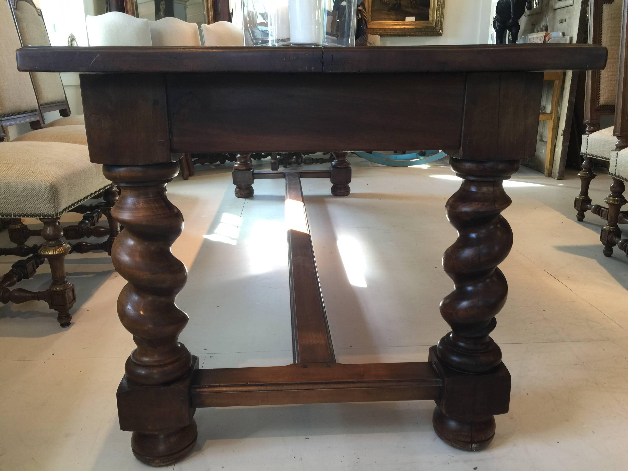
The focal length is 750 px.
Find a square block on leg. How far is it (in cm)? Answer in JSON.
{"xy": [472, 390], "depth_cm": 143.3}
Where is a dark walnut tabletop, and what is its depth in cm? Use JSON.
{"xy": [311, 57], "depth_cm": 119.9}
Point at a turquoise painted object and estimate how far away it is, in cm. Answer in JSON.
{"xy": [402, 157], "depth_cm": 472.4}
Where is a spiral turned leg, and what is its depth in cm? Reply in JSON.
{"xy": [473, 307], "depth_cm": 141.2}
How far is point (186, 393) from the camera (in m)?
1.400
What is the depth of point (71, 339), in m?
1.891
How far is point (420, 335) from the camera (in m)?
1.880
